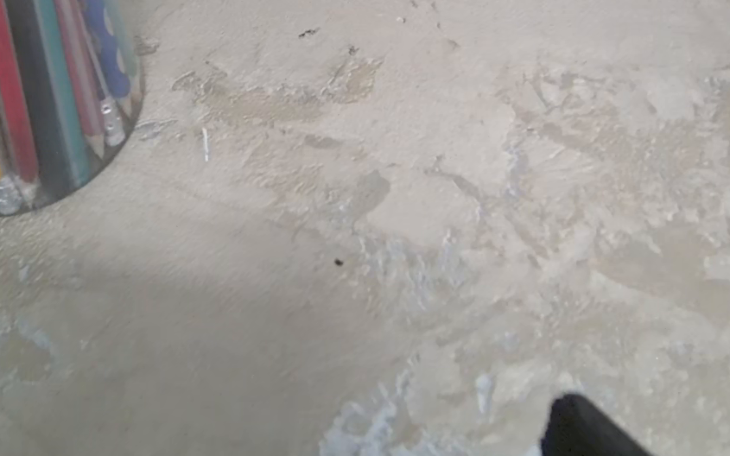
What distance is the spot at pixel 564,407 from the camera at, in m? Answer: It's about 0.104m away.
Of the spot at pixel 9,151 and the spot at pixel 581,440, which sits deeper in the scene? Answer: Probably the spot at pixel 9,151.
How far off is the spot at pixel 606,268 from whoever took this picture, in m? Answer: I'd estimate 0.187m.
